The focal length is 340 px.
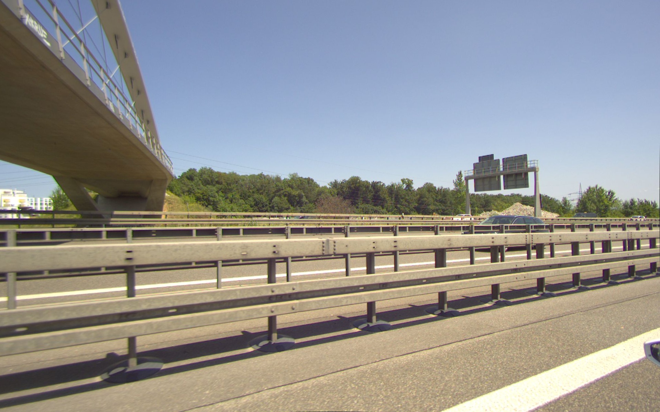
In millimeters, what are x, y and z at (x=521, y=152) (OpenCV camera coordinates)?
(27991, -7924, 50185)

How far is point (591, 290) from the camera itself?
21.5 feet

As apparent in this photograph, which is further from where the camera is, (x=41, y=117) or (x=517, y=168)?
(x=517, y=168)

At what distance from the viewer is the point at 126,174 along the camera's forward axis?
121ft

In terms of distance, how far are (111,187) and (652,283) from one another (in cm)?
5749

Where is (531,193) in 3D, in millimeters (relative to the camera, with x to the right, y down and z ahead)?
(28004, -2105, 47728)

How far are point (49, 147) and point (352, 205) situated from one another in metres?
22.5

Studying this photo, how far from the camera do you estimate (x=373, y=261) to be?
32.7 ft

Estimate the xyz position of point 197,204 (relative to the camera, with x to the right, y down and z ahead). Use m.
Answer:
(-23.03, -0.70, 57.70)

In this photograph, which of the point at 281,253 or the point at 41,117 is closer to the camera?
the point at 281,253

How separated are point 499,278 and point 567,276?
318cm

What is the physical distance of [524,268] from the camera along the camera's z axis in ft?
18.3

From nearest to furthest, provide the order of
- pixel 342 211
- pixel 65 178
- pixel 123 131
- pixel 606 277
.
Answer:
pixel 606 277 < pixel 123 131 < pixel 342 211 < pixel 65 178

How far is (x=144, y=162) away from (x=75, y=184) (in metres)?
14.3

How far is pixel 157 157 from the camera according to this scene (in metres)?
29.0

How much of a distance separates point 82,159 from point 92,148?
5864 millimetres

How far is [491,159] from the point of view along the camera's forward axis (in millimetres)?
54797

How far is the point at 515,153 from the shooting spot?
5098 cm

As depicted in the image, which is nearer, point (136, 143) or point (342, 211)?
point (136, 143)

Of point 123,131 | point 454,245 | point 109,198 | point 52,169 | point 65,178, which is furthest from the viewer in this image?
point 109,198

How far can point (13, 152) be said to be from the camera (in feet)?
81.5

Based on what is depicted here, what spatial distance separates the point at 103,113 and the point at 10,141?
11.4 m

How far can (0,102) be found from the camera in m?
13.6
